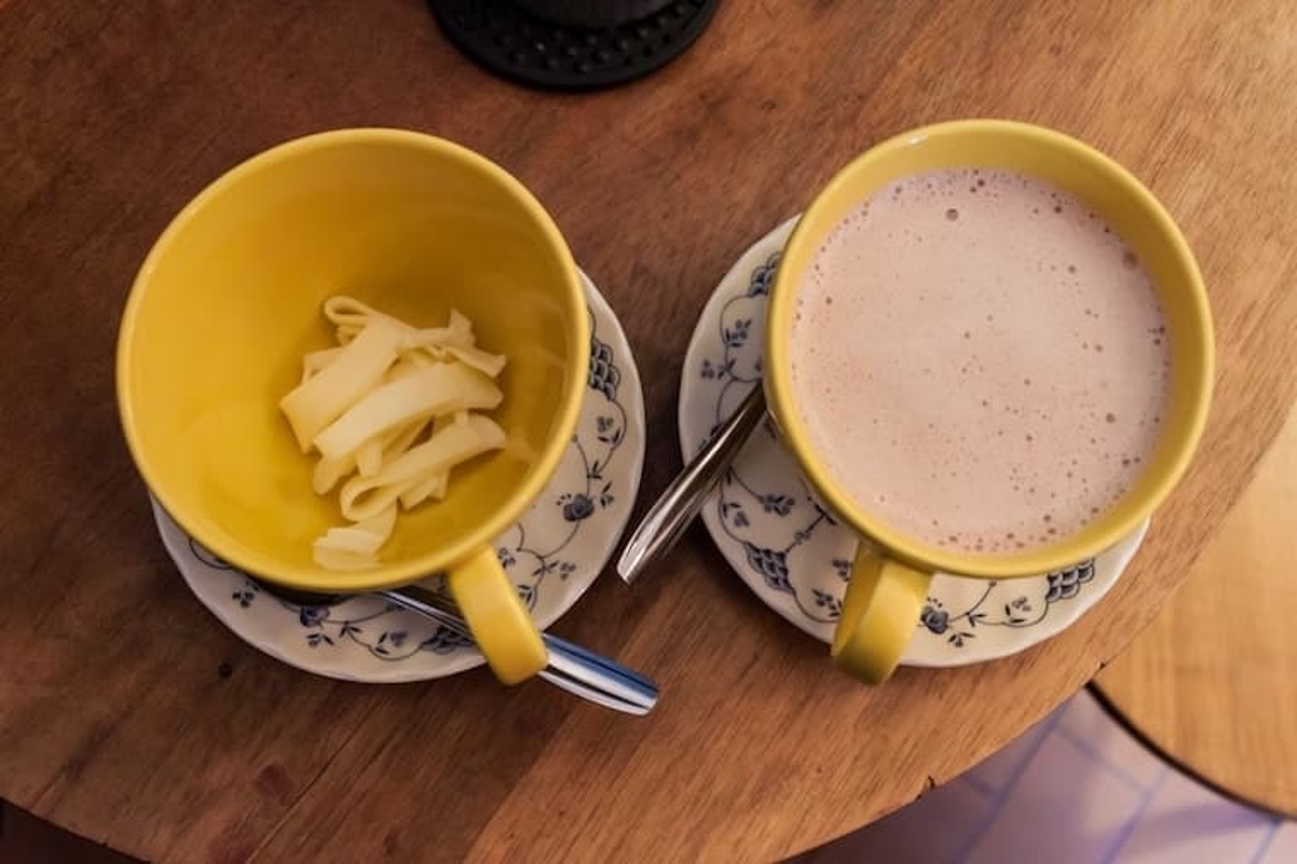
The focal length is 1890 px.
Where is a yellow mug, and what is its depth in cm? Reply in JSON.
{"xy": [1190, 371], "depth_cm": 48.0}
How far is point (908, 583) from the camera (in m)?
0.462
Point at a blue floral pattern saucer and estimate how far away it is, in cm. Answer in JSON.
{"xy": [523, 550], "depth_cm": 51.6}
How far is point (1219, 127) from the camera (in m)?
0.564
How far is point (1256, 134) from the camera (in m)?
0.564
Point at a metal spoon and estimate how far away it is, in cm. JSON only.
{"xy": [562, 653], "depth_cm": 50.3}
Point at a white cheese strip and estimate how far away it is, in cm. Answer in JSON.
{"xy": [407, 405], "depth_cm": 50.6}
